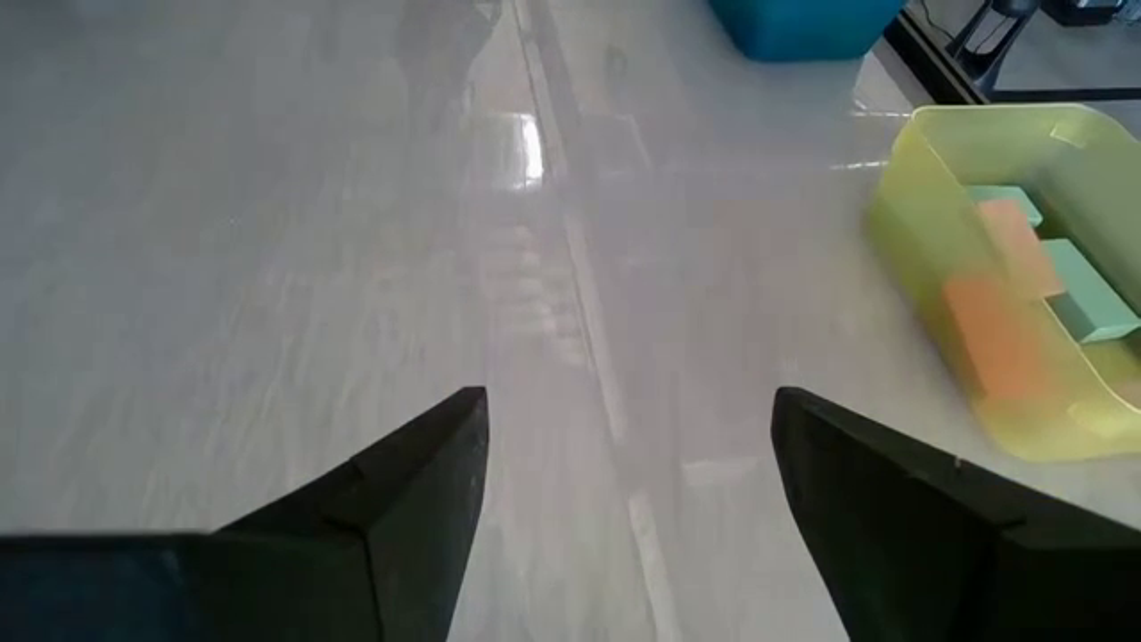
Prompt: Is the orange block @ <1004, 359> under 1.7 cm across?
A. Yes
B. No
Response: B. No

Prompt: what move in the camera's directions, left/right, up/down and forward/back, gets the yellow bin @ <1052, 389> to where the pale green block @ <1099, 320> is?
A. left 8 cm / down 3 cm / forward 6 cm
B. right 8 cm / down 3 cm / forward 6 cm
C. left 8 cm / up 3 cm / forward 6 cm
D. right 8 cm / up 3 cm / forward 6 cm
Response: D. right 8 cm / up 3 cm / forward 6 cm

